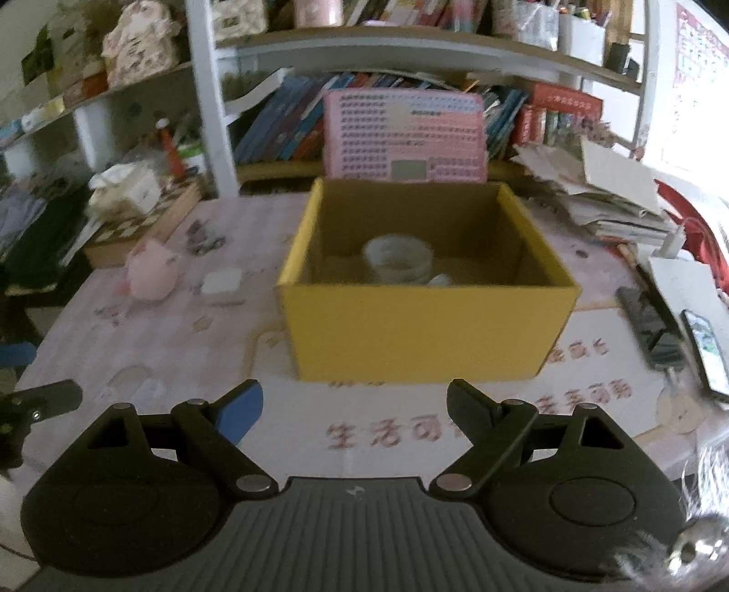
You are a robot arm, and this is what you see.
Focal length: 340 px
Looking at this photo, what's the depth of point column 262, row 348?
352mm
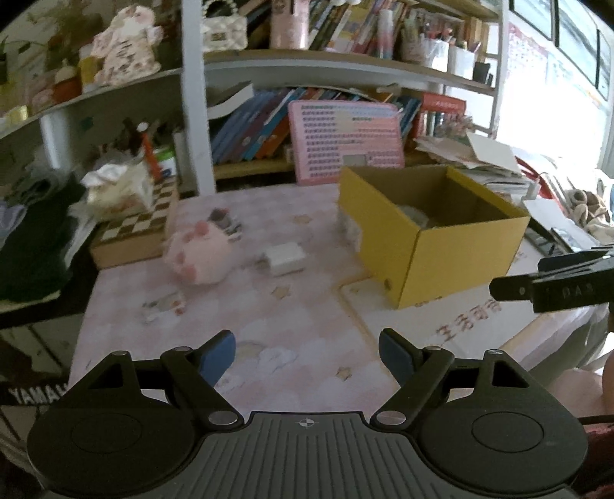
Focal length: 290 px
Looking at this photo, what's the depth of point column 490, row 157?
637mm
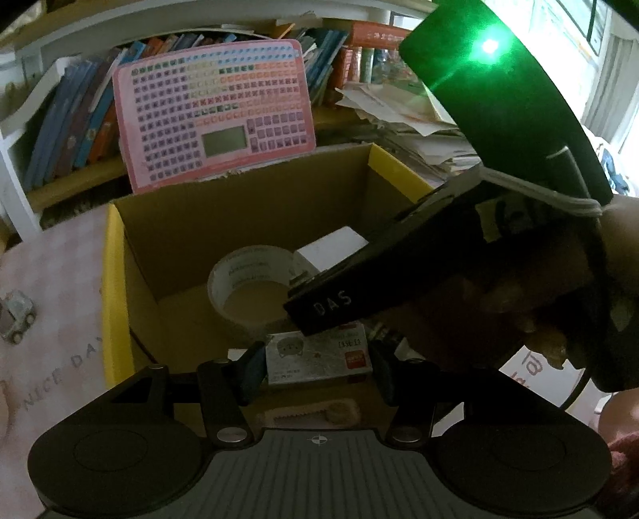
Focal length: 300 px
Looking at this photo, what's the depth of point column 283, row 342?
143mm
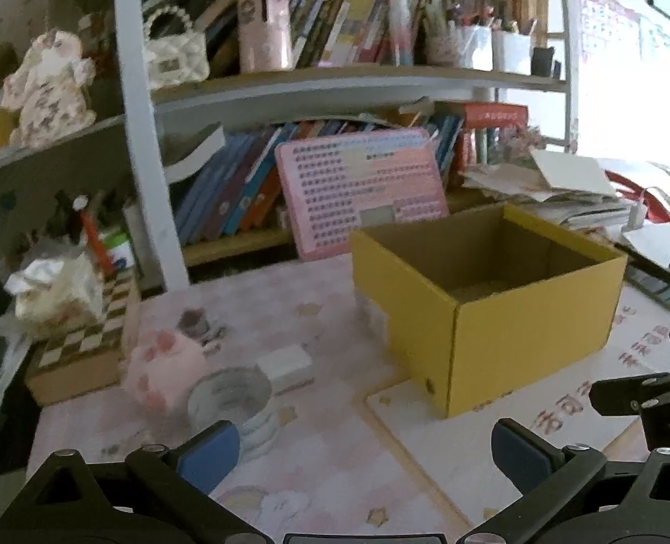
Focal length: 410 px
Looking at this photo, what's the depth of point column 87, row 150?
760mm
